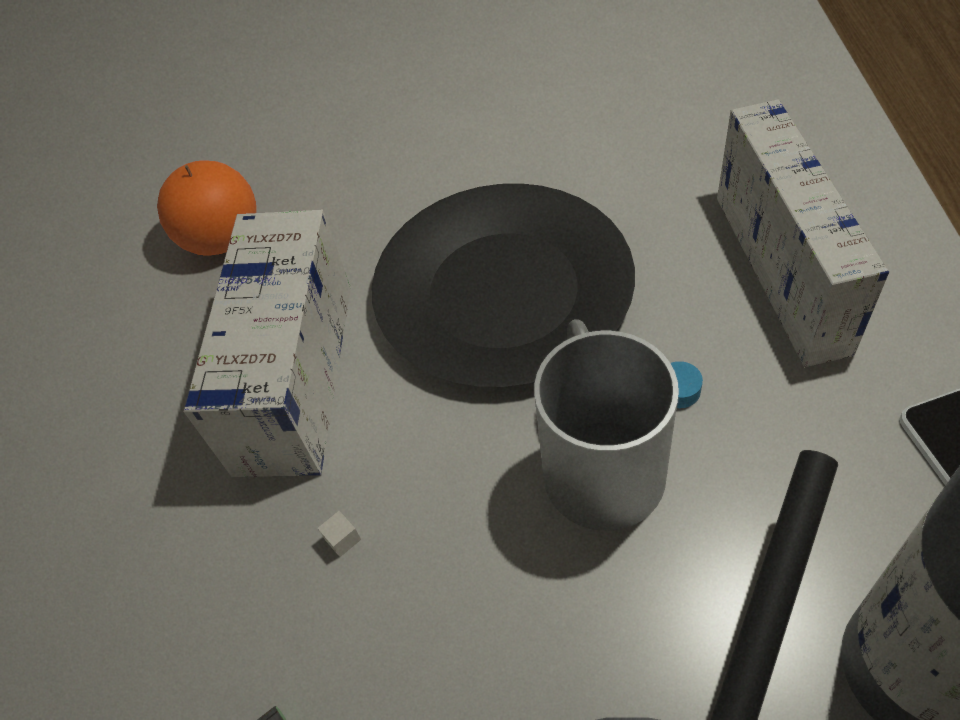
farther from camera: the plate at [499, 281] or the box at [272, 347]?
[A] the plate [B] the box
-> [A] the plate
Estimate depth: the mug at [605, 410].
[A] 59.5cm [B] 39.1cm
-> [A] 59.5cm
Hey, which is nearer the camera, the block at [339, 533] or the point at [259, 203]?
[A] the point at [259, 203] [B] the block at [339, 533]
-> [B] the block at [339, 533]
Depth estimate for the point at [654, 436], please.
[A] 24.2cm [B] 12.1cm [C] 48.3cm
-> [C] 48.3cm
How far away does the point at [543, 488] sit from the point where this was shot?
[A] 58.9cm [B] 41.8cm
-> [A] 58.9cm
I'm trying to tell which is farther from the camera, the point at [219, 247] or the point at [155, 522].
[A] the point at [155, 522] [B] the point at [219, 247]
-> [B] the point at [219, 247]
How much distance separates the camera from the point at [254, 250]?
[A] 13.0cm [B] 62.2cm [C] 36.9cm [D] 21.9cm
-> [B] 62.2cm
